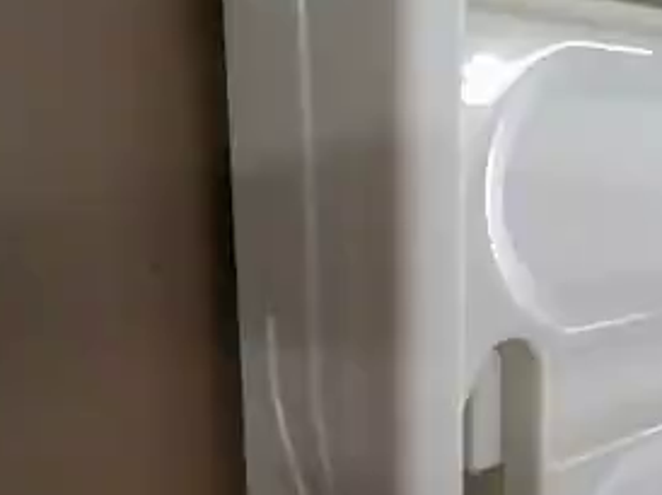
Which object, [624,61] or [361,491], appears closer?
[361,491]

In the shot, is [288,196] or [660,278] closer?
[288,196]

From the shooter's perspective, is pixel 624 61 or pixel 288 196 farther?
pixel 624 61

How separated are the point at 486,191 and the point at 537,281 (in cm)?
2.3

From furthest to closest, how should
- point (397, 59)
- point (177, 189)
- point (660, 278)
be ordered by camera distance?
point (660, 278) > point (177, 189) > point (397, 59)

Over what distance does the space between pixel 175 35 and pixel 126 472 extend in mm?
74

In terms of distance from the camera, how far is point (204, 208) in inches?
6.61

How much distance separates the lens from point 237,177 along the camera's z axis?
0.532 ft

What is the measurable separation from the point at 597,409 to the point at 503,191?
0.182 feet

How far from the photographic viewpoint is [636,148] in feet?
0.629

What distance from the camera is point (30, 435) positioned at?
0.497 ft

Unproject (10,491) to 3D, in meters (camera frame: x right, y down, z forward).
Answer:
(-0.050, 0.038, 0.150)

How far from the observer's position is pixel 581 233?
183 millimetres

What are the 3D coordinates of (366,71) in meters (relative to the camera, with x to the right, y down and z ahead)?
(0.005, -0.025, 0.138)

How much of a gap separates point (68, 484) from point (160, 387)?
0.85 inches

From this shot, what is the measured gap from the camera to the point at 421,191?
0.135 meters

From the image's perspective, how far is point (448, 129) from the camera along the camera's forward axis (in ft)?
0.452

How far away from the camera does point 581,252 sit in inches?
7.21

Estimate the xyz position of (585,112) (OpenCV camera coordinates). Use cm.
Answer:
(5.0, -2.6, 18.1)

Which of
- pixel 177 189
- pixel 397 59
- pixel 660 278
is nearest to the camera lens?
pixel 397 59

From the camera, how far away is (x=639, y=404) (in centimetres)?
19.9

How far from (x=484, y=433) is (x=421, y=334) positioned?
0.153ft
